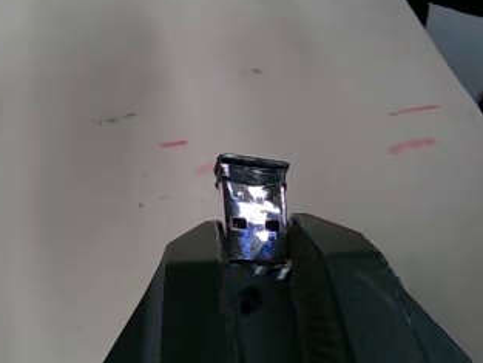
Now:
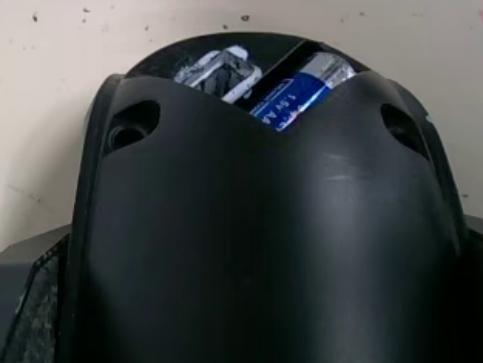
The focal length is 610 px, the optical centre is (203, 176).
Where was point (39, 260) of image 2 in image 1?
on the gripper
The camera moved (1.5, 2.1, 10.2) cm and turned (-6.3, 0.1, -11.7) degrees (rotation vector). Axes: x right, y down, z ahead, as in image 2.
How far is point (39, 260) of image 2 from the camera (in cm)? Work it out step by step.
Same point in image 1: it moves with the camera, so can't triangulate
Estimated depth ≈ 8.0 cm
